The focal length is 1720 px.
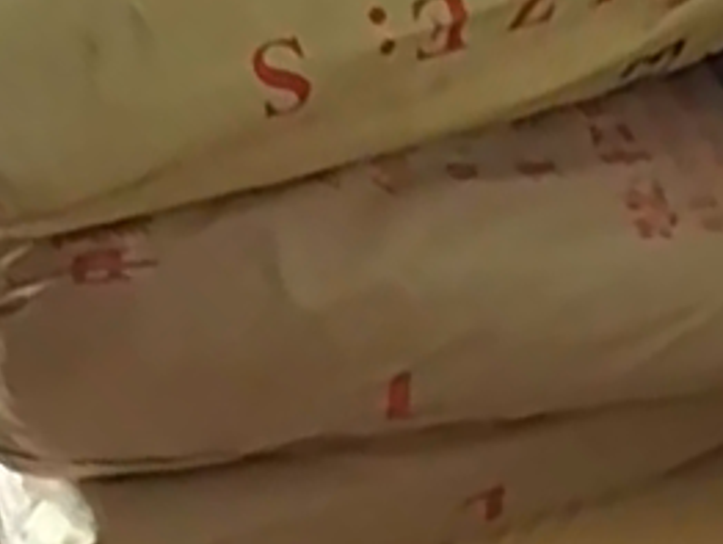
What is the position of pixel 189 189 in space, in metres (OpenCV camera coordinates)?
(-0.107, -0.051, 1.064)

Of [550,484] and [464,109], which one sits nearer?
[464,109]

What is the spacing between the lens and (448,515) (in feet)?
4.186

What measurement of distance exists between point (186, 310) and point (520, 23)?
0.288 metres

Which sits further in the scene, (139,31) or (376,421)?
(376,421)

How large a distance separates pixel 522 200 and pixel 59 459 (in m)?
0.361

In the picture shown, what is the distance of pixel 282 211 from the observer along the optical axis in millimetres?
1120

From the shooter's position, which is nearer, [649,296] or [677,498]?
[649,296]

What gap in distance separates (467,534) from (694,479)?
0.704 feet

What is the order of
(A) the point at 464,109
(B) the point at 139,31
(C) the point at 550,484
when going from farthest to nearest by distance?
(C) the point at 550,484 → (A) the point at 464,109 → (B) the point at 139,31

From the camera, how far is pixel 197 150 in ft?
3.408

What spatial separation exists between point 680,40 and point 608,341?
8.78 inches

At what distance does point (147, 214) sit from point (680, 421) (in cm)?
48.6

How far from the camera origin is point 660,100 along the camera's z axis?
4.314 ft

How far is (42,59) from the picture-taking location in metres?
0.973

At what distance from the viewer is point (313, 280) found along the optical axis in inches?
44.59

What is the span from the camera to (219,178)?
1071 mm

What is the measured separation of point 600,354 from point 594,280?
6.6 cm

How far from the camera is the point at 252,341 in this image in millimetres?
1128

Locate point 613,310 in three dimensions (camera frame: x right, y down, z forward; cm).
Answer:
(17.8, 2.7, 120.9)

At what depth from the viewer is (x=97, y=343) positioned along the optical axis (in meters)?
1.103

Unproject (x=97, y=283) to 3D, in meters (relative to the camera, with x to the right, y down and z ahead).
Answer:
(-0.166, 0.007, 1.084)

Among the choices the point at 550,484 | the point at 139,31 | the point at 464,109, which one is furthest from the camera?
the point at 550,484
